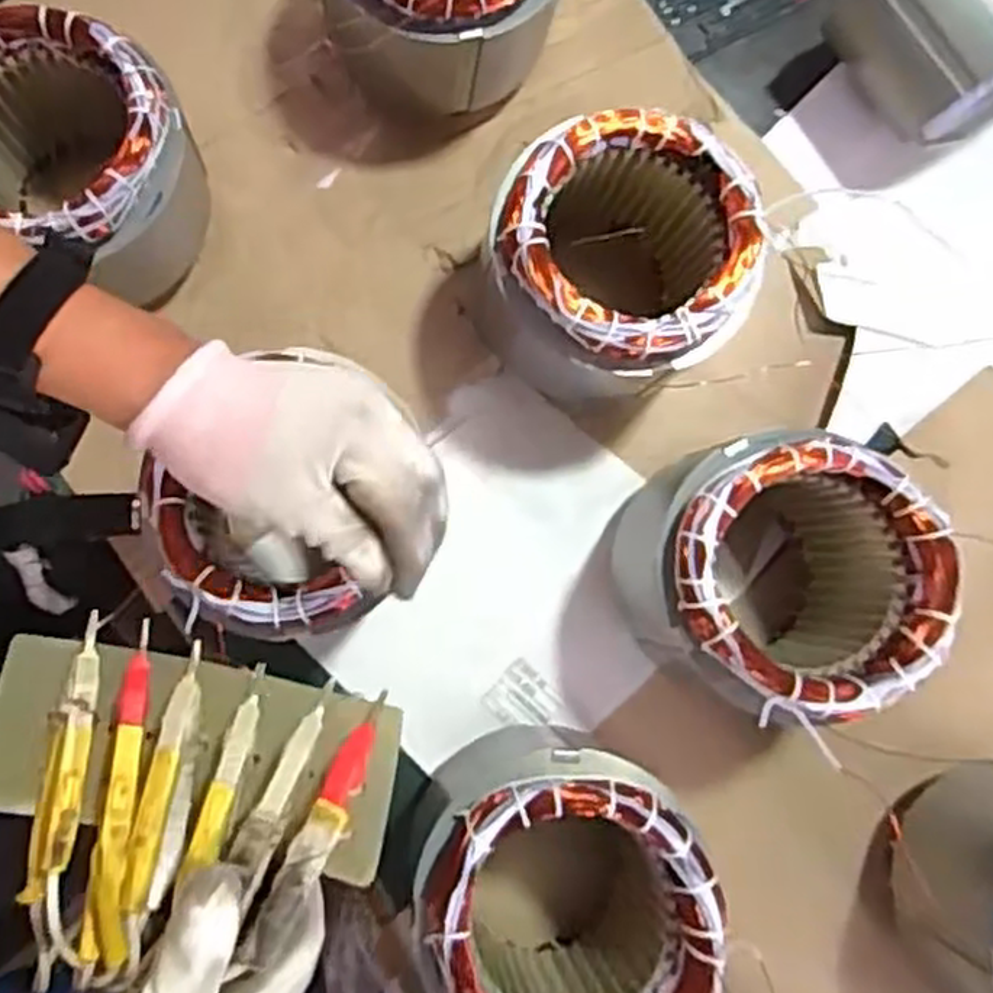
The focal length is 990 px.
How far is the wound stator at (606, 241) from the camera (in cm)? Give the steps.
Edge pixels: (623, 108), (623, 403)
Physical span ≈ 18.4 cm
Span in the image = 403 - 108 = 295 px
Depth = focal length × physical span / span in the image = 990 × 18.4 / 295 = 61.7 cm
